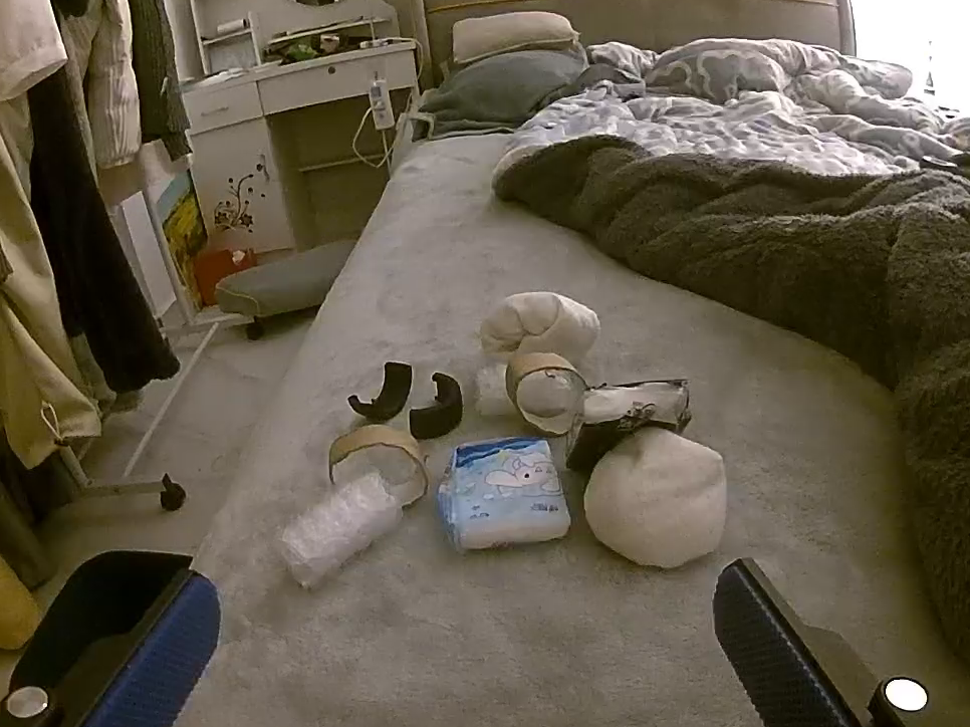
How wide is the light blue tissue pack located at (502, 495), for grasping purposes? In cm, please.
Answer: 6.2 centimeters
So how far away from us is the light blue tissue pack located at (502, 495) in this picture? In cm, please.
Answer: 30.2 centimeters
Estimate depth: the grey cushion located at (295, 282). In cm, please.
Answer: 157.3 centimeters
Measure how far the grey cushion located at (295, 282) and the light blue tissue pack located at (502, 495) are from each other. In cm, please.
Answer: 139.4 centimeters
